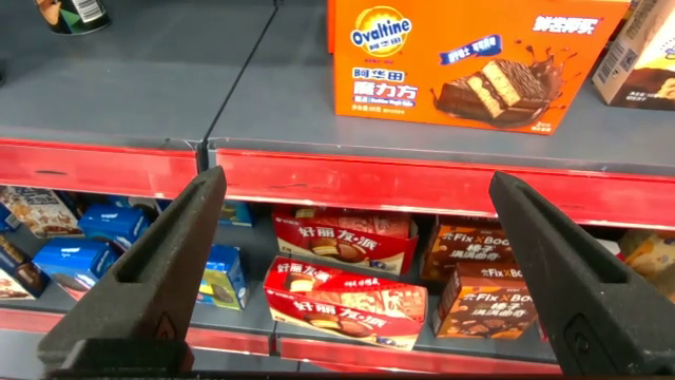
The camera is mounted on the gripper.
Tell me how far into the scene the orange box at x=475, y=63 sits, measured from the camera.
About 231mm.
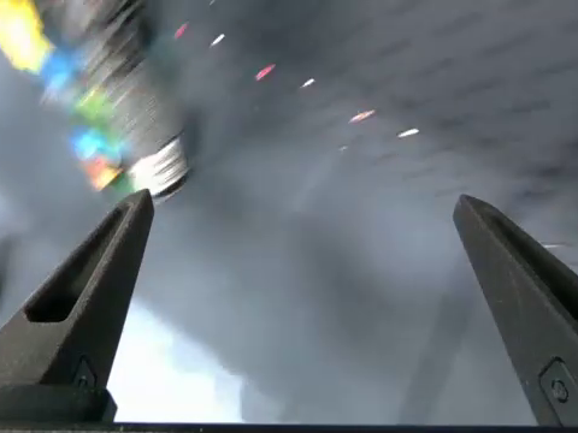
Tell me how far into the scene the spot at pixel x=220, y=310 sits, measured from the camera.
About 247mm.
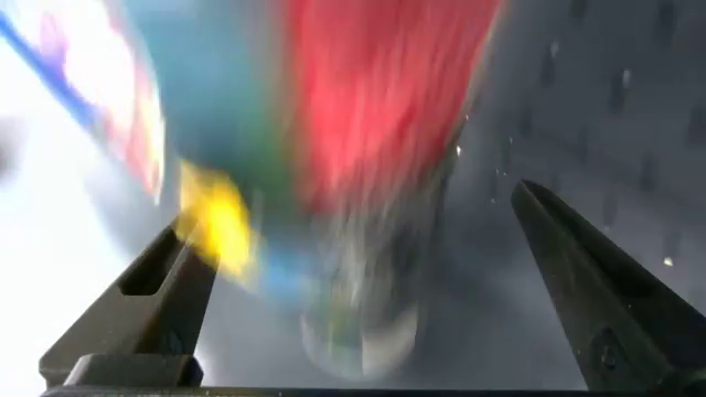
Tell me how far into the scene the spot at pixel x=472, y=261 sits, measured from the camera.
About 207mm.
